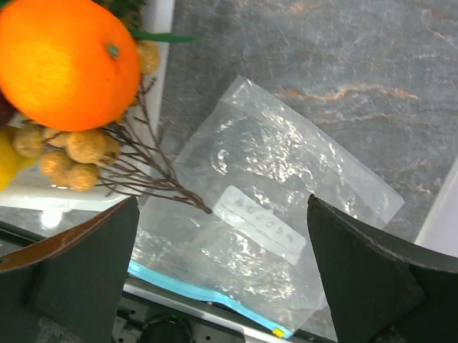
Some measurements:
| measured fingertip distance to the tray at (30, 192) | 19 cm |
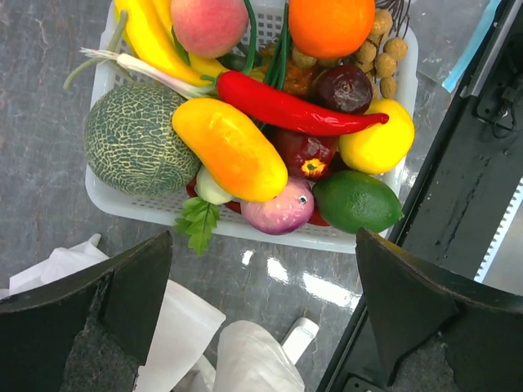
| measured fingertip distance to the red chili at (276, 108) | 16 cm |
